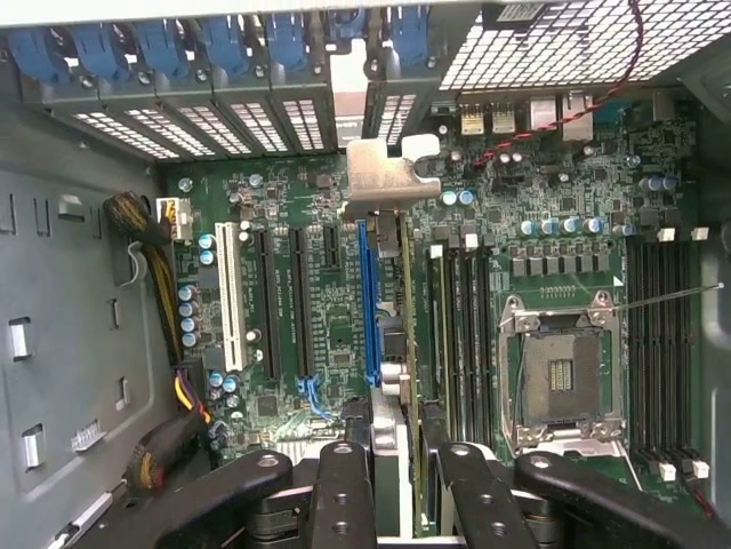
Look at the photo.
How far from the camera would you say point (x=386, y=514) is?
4.6in.
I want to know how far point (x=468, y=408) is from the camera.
10.8in.
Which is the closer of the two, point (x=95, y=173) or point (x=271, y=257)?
Point (x=95, y=173).
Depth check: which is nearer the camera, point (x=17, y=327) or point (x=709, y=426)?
Point (x=17, y=327).
